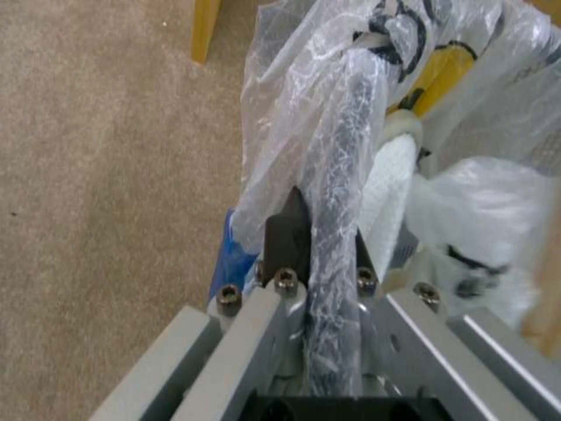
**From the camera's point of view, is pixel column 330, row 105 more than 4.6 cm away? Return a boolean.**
true

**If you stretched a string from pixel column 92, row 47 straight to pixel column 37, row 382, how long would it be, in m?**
0.353 m

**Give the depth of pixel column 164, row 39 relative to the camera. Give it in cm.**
48.0 cm

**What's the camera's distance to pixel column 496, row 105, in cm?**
15.7 cm

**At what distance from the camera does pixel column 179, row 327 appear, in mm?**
77 mm

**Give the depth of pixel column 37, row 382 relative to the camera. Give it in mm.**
289 mm

